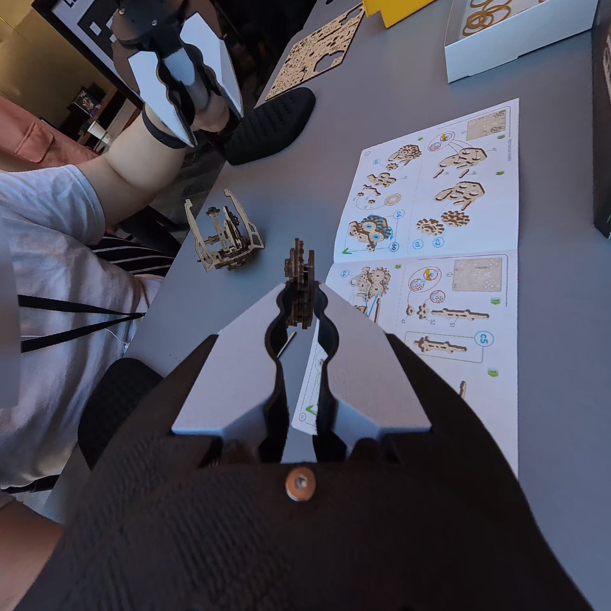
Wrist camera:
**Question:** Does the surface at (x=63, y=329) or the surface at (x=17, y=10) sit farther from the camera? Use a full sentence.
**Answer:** Of the surface at (x=63, y=329) and the surface at (x=17, y=10), the more remote from the camera is the surface at (x=17, y=10).

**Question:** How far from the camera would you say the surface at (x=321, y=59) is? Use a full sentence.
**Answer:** In this image, the depth of the surface at (x=321, y=59) is roughly 46.2 centimeters.

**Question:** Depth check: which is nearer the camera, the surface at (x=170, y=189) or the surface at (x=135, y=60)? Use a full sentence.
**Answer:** Between the surface at (x=135, y=60) and the surface at (x=170, y=189), the nearer to the camera turns out to be the surface at (x=135, y=60).

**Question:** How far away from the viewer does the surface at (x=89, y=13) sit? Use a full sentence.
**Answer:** The camera is separated from the surface at (x=89, y=13) by 66.2 centimeters.

